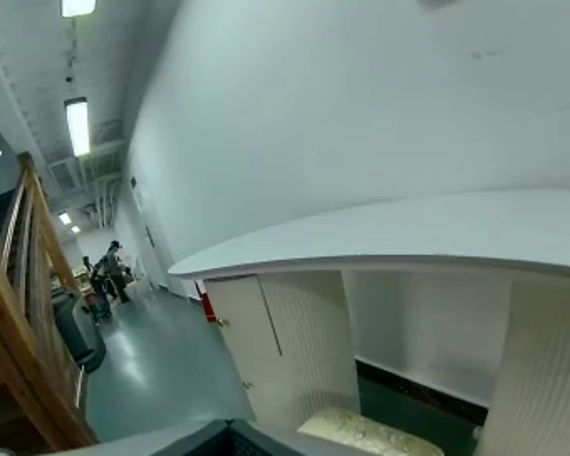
How far off is the spot at (62, 121) from whoever took this picture?
Answer:
92.4 inches
Tell me the distance from the viewpoint to the cushion at (371, 438).
Answer:
13.2 inches
What depth would a depth sensor at the camera report for the spot at (37, 399)?
Answer:
22.0 inches
At what distance from the camera does the spot at (344, 193) appear?
Answer:
37.1 inches
closest to cam between the spot at (111, 381) and the spot at (379, 450)?
Answer:
the spot at (379, 450)
Out of the spot at (269, 220) and the spot at (198, 200), which one is the farther away?
Answer:
the spot at (198, 200)
